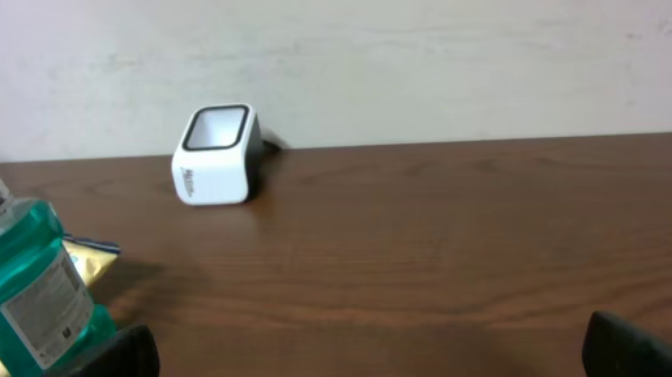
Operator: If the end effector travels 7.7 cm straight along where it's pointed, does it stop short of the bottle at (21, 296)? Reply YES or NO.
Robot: YES.
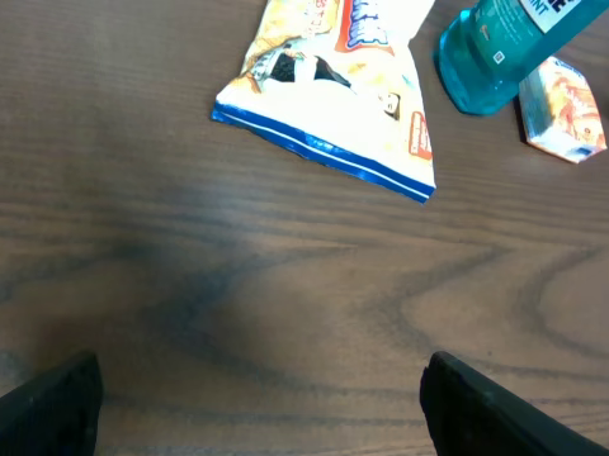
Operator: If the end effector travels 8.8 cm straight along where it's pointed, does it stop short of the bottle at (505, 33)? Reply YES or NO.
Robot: YES.
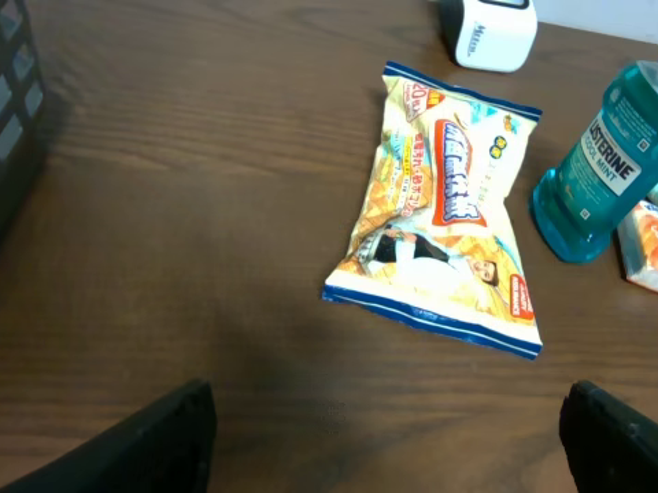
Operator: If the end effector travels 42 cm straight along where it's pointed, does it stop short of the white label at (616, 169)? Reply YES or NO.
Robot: NO.
